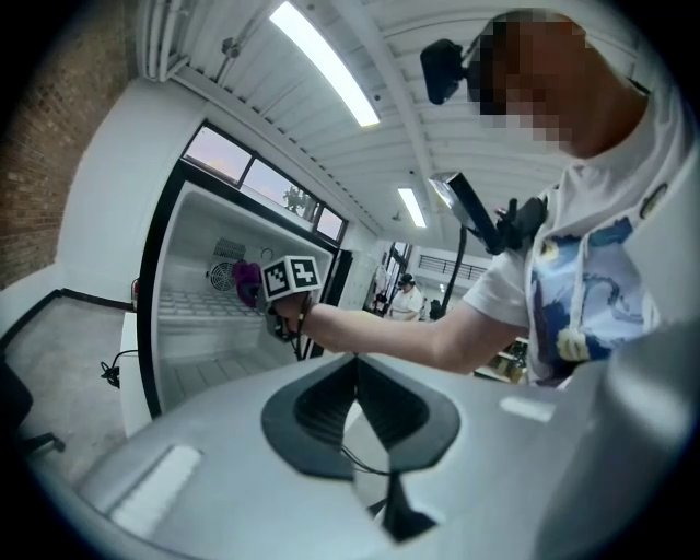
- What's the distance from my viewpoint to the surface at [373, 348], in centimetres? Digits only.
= 24.1
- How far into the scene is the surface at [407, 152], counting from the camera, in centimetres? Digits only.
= 152.1
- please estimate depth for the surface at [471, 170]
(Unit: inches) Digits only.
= 53.9
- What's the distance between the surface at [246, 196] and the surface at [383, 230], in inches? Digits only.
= 163.4
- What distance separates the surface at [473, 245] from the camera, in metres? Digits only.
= 3.001
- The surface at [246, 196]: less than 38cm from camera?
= yes
